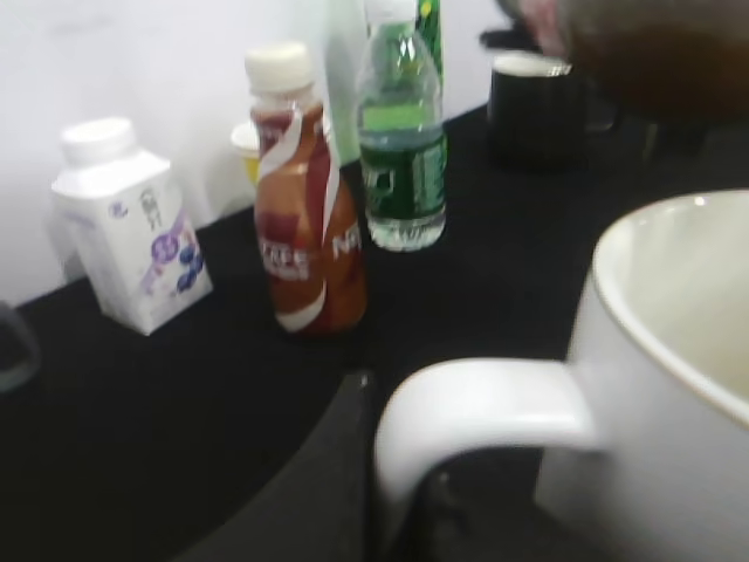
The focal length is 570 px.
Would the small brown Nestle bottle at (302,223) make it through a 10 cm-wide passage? yes
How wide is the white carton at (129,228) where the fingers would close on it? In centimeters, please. 6.6 cm or so.
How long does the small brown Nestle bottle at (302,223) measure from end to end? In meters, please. Looks like 0.153 m.
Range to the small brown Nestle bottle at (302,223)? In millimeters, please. Looks like 294 mm.
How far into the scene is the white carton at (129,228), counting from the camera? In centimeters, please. Looks like 32.8 cm.
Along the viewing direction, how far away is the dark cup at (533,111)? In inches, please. 19.5 in.
